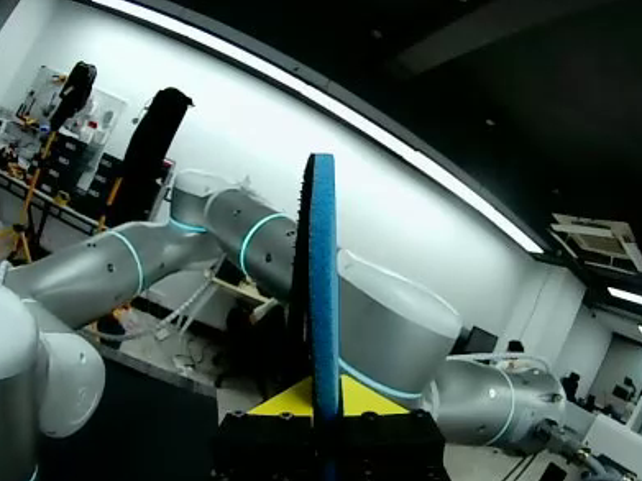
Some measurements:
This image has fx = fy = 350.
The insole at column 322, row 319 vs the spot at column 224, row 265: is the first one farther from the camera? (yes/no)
No
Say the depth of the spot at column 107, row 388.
70.0 cm
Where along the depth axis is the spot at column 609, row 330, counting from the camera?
453.2 cm
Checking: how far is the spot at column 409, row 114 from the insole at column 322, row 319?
343.5 cm
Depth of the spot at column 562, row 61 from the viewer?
181.2 cm
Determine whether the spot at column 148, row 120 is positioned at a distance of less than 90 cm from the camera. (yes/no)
No
